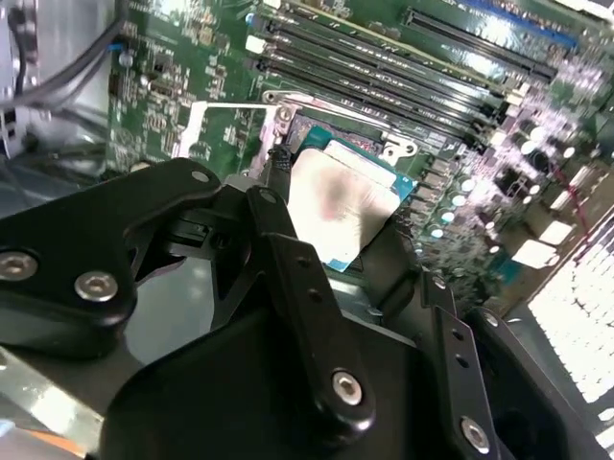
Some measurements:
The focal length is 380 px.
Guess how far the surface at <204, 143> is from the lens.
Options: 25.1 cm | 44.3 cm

25.1 cm

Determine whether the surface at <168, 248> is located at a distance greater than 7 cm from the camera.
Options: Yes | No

Yes

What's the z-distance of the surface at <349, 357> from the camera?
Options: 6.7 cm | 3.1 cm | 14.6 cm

6.7 cm

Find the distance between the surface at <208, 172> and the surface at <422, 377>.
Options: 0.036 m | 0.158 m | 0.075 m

0.075 m

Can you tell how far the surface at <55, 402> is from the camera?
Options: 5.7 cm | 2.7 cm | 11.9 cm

5.7 cm

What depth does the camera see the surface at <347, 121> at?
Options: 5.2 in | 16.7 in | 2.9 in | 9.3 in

9.3 in

